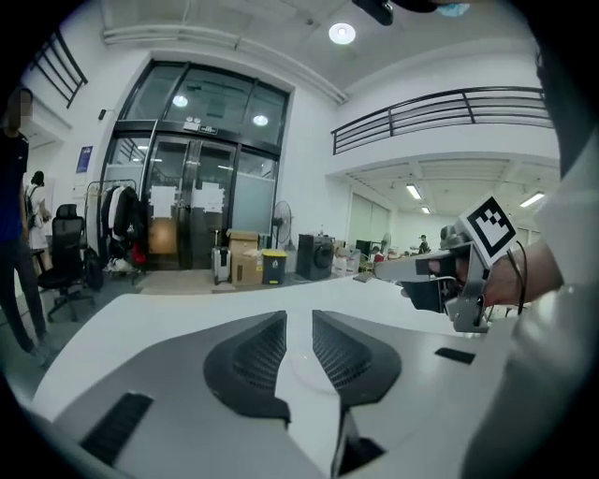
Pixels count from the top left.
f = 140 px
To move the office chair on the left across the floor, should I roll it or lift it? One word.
Roll

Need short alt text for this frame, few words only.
Gripper over a white table indoors

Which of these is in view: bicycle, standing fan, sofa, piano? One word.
Fan

the depth at the point at [299, 370]?
0.21 metres

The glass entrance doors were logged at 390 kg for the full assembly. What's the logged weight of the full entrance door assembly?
390 kg

